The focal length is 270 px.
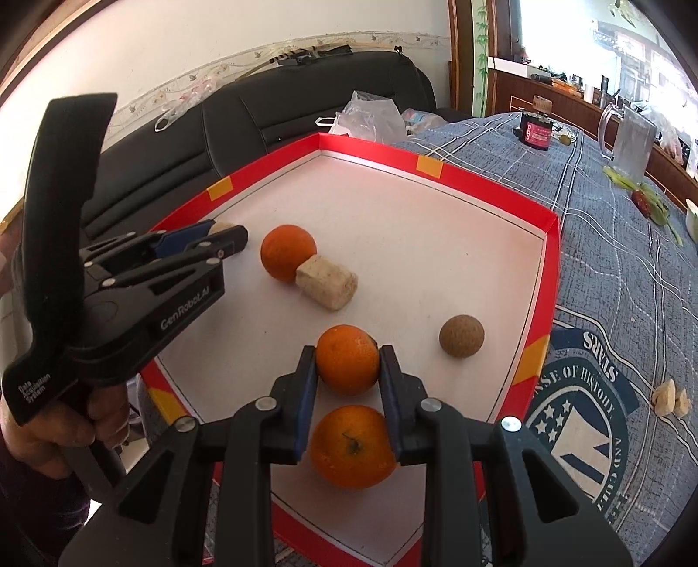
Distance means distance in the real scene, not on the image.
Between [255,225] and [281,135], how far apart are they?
83.8cm

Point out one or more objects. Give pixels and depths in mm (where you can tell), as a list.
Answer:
- blue plaid cloth (611, 244)
- cork cylinder (328, 281): 135 mm
- brown ball (461, 336): 120 mm
- jar (538, 124): 281 mm
- clear pitcher (628, 144)

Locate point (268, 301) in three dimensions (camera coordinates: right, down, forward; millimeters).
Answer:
(-46, 8, 156)

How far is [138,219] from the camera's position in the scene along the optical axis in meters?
0.732

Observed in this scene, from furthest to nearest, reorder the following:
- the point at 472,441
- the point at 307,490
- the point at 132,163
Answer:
the point at 132,163
the point at 307,490
the point at 472,441

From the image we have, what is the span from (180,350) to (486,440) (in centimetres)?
16.1

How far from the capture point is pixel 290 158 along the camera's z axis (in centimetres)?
25.4

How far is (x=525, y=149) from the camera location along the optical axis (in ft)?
0.980

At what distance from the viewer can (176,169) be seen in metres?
0.739

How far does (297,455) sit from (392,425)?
1.23 inches

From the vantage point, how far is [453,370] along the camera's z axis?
0.411ft

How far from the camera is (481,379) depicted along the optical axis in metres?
0.121

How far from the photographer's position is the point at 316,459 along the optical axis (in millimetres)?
86

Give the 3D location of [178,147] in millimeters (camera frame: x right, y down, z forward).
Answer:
(-585, -490, 706)

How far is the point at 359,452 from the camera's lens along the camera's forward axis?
0.080 m

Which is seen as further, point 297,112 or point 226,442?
point 297,112

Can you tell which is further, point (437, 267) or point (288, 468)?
point (437, 267)

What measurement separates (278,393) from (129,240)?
14.7 cm
